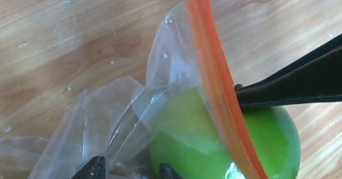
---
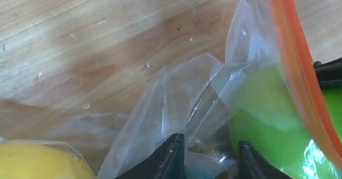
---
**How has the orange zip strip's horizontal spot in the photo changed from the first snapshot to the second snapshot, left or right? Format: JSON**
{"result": "right"}

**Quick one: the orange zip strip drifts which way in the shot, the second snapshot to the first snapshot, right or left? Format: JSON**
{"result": "left"}

